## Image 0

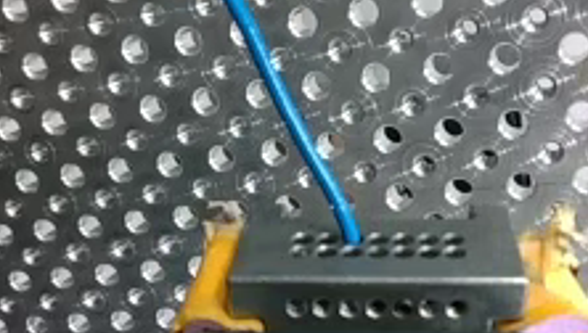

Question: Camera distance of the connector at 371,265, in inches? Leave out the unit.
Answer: 4.5

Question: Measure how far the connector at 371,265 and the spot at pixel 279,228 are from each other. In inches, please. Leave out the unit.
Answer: 0.8

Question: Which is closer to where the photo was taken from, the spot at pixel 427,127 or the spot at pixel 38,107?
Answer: spot at pixel 427,127

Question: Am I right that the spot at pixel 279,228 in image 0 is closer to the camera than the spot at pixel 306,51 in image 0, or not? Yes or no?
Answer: Yes.

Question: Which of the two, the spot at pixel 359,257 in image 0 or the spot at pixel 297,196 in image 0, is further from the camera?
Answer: spot at pixel 297,196 in image 0

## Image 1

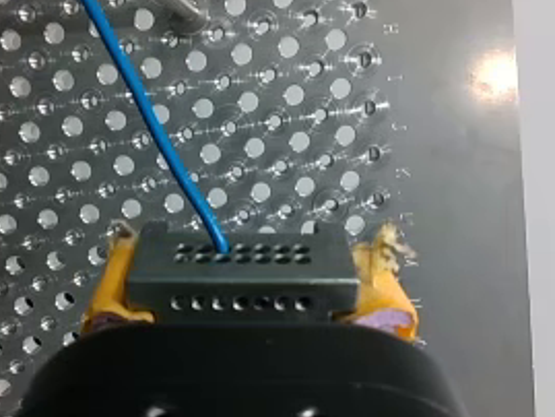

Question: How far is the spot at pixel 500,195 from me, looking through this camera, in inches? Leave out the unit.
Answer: 10.8

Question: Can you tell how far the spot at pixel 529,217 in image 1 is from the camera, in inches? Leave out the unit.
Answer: 11.0

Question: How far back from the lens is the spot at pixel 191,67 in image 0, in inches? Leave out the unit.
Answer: 10.5

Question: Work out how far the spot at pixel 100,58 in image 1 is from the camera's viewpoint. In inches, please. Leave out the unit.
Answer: 10.6

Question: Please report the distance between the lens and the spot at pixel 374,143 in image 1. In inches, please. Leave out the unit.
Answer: 10.7

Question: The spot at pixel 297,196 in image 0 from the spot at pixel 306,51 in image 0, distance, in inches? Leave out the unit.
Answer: 2.0

